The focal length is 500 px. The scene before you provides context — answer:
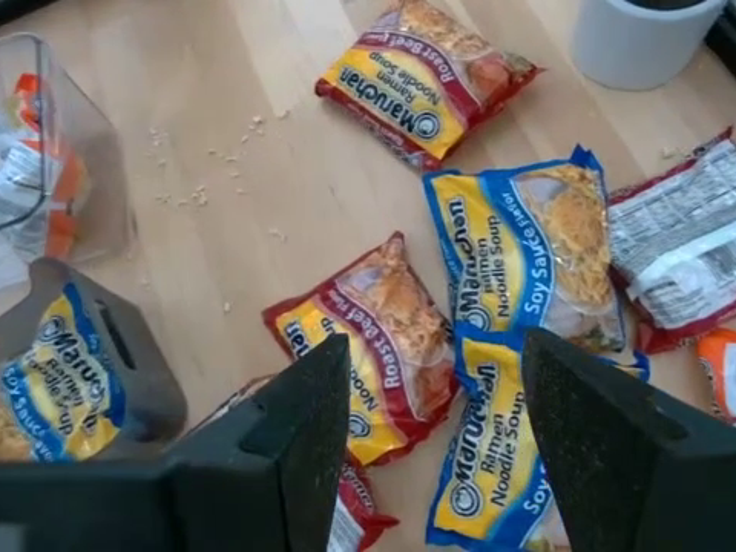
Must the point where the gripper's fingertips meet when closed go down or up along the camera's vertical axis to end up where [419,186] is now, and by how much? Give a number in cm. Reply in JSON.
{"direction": "up", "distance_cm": 8.8}

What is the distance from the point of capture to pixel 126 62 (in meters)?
0.478

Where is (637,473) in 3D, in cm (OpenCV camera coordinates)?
(3.6, 2.6, 6.4)

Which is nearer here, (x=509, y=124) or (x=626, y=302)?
(x=626, y=302)

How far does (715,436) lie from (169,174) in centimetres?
44.1

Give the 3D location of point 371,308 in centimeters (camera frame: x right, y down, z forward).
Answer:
(0.3, 2.2, 32.9)

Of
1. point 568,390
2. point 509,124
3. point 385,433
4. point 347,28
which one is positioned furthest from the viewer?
point 347,28

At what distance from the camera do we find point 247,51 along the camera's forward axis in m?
0.455

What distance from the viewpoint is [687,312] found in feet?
0.971

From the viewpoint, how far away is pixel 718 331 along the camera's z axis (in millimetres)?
306

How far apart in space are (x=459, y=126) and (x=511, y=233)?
0.329ft

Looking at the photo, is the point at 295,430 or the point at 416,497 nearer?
the point at 295,430

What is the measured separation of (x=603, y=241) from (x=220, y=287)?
27.7 centimetres

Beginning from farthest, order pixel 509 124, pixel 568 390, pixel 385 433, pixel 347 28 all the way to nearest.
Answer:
pixel 347 28 > pixel 509 124 > pixel 385 433 > pixel 568 390

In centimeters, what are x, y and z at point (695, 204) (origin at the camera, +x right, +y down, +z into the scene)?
(21.3, -4.6, 31.3)

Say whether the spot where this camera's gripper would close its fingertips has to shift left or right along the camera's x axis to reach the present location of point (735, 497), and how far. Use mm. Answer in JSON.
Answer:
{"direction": "right", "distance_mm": 23}

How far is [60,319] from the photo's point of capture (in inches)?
13.27

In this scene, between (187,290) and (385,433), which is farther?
(187,290)

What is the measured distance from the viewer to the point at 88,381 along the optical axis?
321mm

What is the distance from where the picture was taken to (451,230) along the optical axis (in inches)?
12.99

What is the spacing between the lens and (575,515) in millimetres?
82

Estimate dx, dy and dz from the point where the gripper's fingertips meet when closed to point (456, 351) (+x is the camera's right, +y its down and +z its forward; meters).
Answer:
(0.039, 0.027, 0.187)

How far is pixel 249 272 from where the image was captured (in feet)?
1.280

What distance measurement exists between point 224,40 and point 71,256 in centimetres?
23.7

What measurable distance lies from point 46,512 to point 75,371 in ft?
1.096

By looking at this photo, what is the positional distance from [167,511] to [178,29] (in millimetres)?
536

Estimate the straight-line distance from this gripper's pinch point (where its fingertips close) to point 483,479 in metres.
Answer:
0.202
